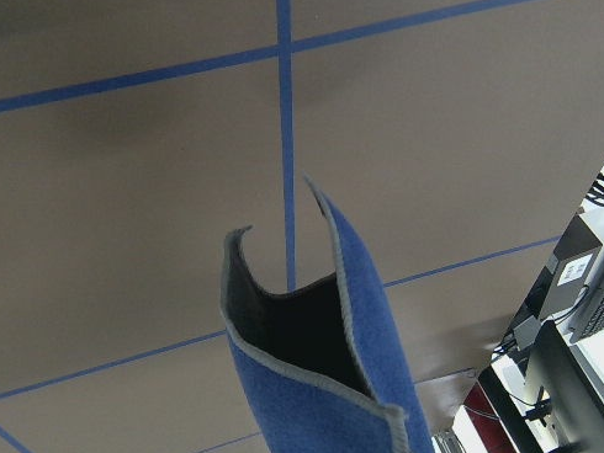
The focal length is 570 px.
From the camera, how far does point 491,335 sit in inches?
41.07

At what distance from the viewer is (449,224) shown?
27.57 inches

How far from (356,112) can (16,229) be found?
12.15 inches

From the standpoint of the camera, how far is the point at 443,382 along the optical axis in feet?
3.80

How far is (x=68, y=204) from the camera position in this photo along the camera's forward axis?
1.563 ft

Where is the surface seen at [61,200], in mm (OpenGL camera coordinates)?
(-200, 22, -470)

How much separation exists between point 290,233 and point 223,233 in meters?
0.07

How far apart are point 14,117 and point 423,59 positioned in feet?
1.06

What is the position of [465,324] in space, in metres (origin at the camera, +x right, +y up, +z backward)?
(0.272, -0.164, -0.963)

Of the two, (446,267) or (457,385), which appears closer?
(446,267)

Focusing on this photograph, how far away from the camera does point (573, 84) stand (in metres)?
0.57

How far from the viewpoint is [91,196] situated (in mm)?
478

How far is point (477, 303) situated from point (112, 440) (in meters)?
0.60

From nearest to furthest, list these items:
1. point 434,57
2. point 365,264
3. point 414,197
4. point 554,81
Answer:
point 365,264, point 434,57, point 554,81, point 414,197

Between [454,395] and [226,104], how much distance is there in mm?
1002

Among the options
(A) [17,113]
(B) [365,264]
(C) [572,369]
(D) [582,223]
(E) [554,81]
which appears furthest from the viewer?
(D) [582,223]

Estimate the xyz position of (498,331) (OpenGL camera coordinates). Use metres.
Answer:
(0.352, -0.189, -1.038)

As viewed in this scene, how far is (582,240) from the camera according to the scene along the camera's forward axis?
99.3 cm

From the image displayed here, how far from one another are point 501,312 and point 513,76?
1.755 ft

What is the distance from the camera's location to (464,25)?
471 millimetres

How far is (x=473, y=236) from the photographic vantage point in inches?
29.32

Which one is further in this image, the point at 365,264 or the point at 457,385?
the point at 457,385

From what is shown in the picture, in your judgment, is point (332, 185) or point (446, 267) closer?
point (332, 185)
